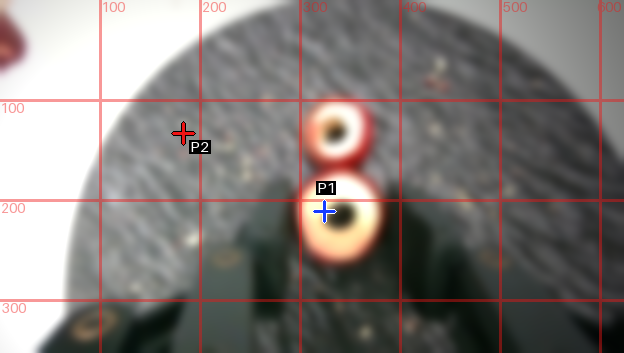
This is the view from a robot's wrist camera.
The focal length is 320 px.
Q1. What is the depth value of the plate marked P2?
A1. 141 mm.

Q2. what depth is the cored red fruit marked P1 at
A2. 93 mm.

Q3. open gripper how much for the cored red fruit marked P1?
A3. 26 mm.

